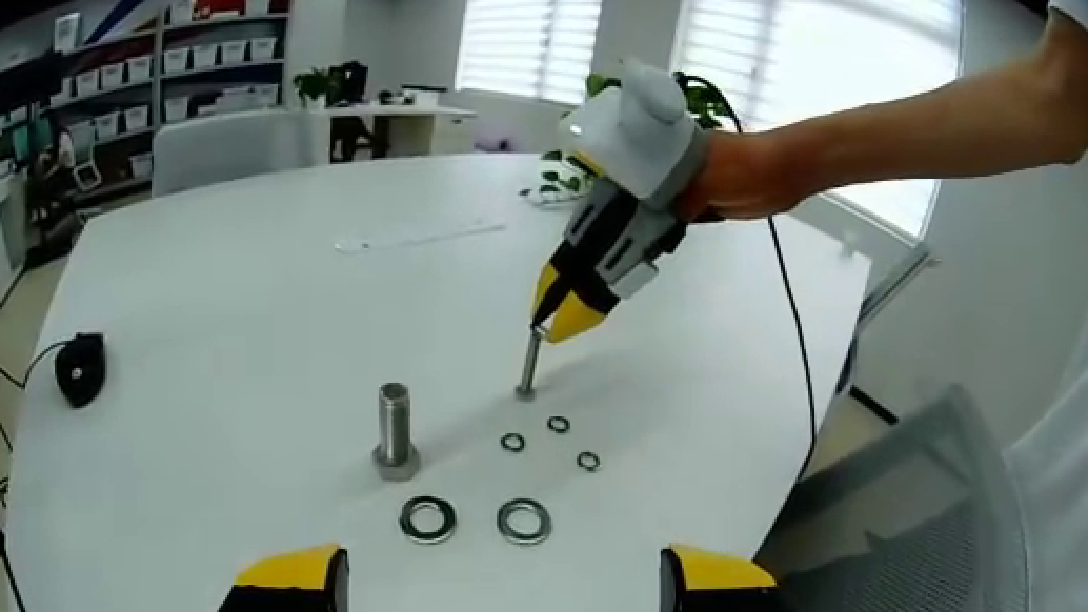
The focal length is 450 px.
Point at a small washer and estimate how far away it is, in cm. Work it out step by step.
Location: (415, 505)
Edges: (400, 520), (455, 520)
Apparent size = 455 - 400 = 55 px
True size ~ 3.5 cm
Depth = focal length * true size / apparent size = 450 * 3.5 / 55 = 28.6 cm
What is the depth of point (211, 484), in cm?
25.7
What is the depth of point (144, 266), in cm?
50.7
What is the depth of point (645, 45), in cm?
236.1
